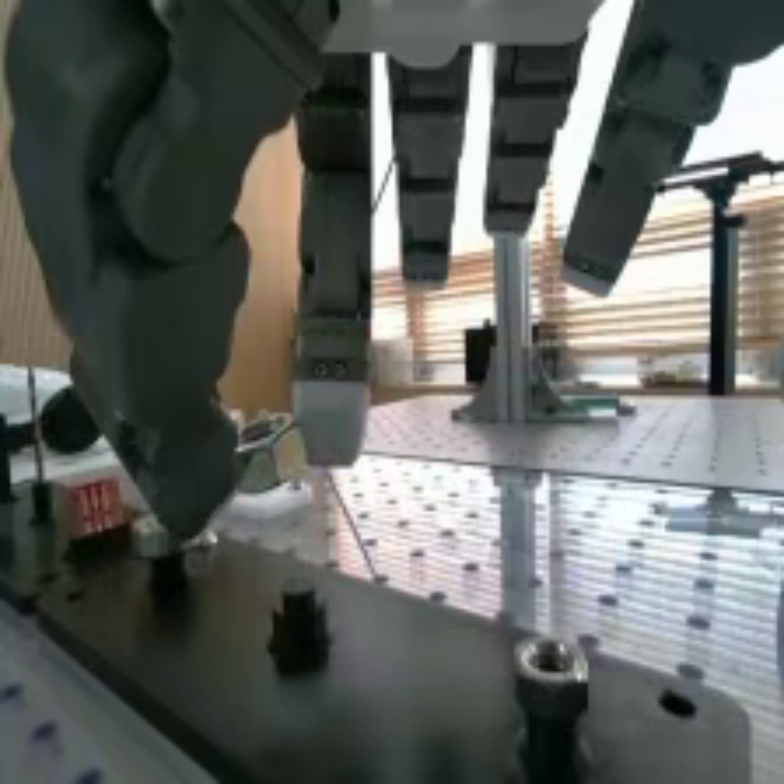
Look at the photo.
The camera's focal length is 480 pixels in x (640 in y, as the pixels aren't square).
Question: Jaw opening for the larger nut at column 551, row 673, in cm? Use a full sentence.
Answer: A gripper closing on the larger nut at column 551, row 673 needs an opening of about 1.1 cm.

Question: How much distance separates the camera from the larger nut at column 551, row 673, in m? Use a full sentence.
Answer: The larger nut at column 551, row 673 lies at roughly 0.092 m from the camera.

